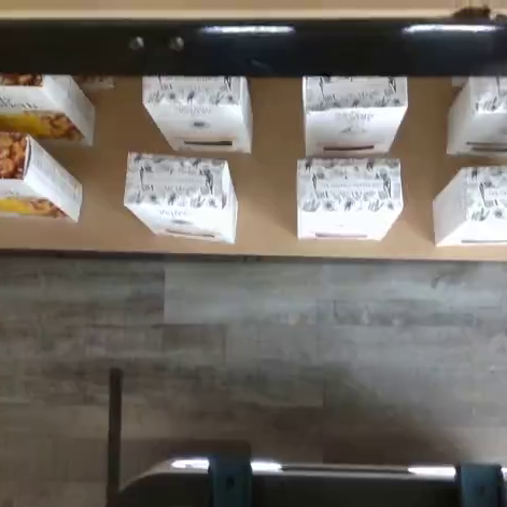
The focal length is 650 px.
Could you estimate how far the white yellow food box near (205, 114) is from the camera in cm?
84 cm
